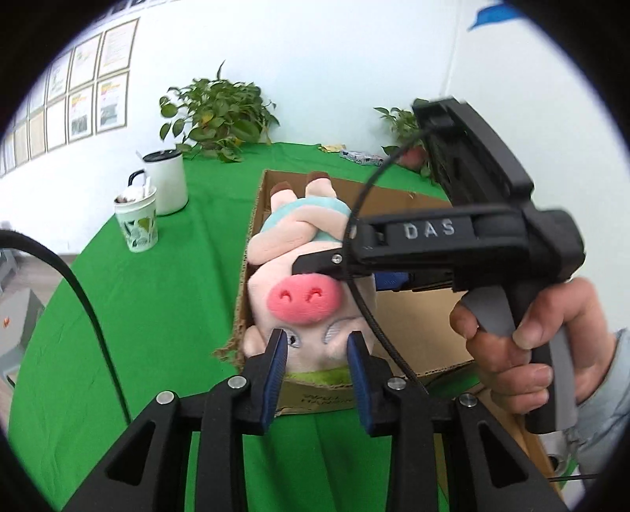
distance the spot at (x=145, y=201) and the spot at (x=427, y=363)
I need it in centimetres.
37.7

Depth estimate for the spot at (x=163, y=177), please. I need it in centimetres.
31.2

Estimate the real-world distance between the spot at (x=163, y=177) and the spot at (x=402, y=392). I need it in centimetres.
41.6

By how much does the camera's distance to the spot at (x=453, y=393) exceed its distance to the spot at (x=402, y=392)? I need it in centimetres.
11.8

